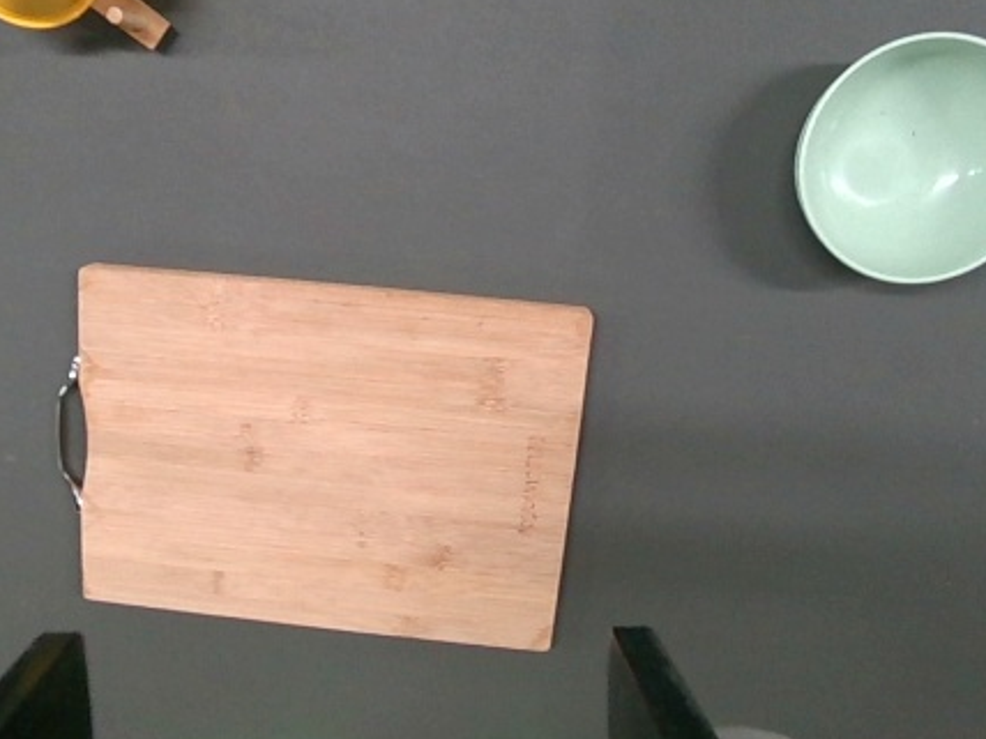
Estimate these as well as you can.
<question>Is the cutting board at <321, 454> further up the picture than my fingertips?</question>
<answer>Yes.</answer>
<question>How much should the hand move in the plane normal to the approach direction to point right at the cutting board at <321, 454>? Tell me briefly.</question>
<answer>It's 47 mm to the left and 44 mm down.</answer>
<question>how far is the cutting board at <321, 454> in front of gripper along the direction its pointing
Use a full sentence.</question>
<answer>Along the tool axis, the cutting board at <321, 454> sits beyond the tool tip by 423 mm.</answer>
